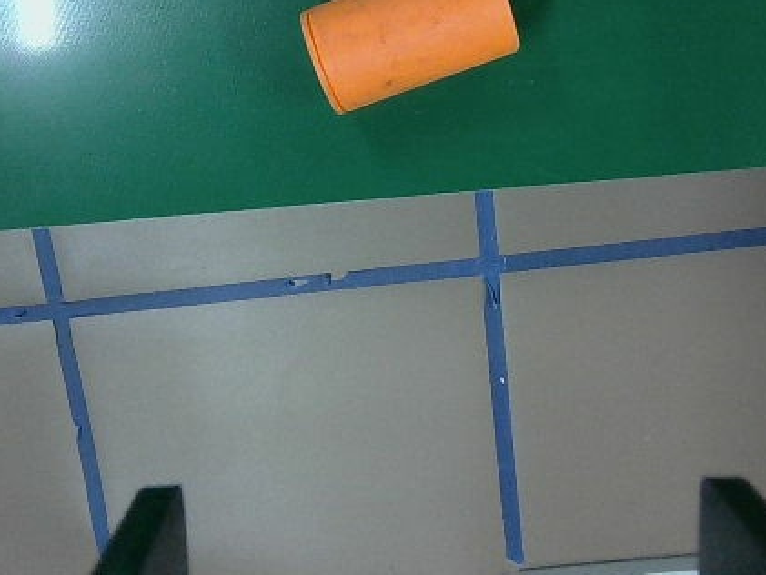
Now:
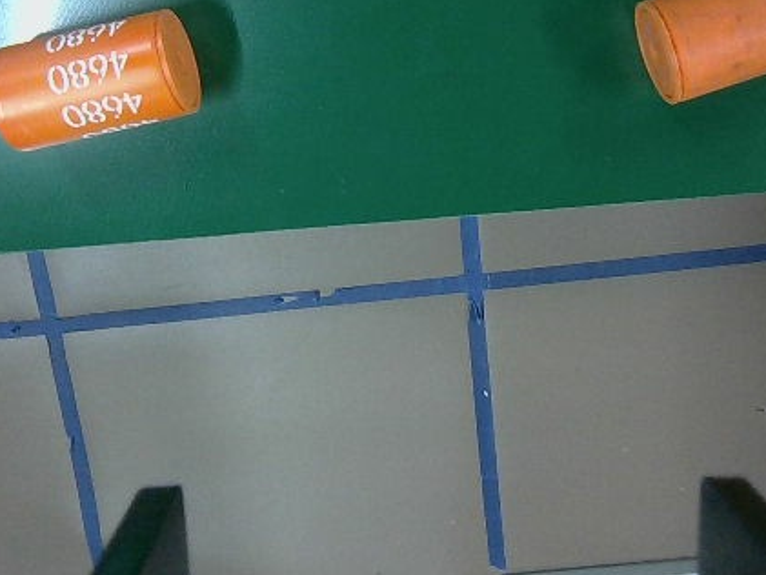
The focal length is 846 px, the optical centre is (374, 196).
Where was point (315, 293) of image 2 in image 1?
[326, 277]
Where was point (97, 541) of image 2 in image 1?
[103, 533]
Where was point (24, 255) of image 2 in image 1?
[28, 236]
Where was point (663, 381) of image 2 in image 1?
[686, 367]
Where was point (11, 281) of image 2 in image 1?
[18, 264]
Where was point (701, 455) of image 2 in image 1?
[726, 445]
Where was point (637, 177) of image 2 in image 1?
[660, 149]
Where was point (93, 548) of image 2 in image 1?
[100, 541]
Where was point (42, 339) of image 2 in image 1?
[49, 324]
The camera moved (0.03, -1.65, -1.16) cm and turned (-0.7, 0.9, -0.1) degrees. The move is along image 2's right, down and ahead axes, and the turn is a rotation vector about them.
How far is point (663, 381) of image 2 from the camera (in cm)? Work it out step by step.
Same point in image 1: (686, 367)
Lens distortion: small
With the camera's turn undone = (686, 367) rotated by (0.7, -0.9, 0.1) degrees = (670, 356)
Disparity in y = 356 − 381 = -25 px
Pixels from centre = 356 − 196 = 160 px
Depth = (focal length × move down − pixels from centre × move ahead) ÷ disparity = (846 × (-1.65) − 160 × (-1.16)) ÷ (-25) = (-1395.9 − (-185.6)) ÷ (-25) = -1210.3 ÷ (-25) = 48.4 cm
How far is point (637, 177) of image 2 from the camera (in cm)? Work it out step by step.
Same point in image 1: (660, 149)
Lens distortion: small
With the camera's turn undone = (660, 149) rotated by (0.7, -0.9, 0.1) degrees = (646, 139)
Disparity in y = 139 − 177 = -38 px
Pixels from centre = 139 − 196 = -57 px
Depth = (focal length × move down − pixels from centre × move ahead) ÷ disparity = (846 × (-1.65) − (-57) × (-1.16)) ÷ (-38) = (-1395.9 − 66.12) ÷ (-38) = -1462.02 ÷ (-38) = 38.5 cm
